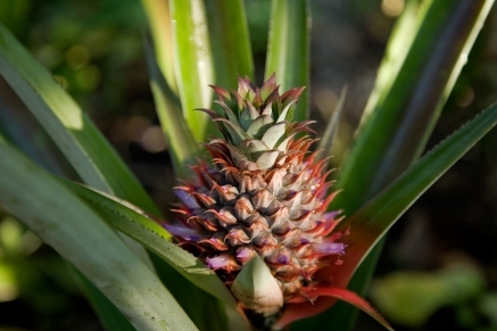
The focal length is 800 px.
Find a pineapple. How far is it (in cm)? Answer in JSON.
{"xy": [259, 200], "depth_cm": 45.0}
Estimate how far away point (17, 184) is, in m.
0.353
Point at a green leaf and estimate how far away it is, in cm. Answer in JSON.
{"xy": [151, 239], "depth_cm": 39.3}
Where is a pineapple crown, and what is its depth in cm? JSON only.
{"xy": [258, 120], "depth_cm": 44.1}
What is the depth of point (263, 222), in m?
0.450
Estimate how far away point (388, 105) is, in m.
0.536
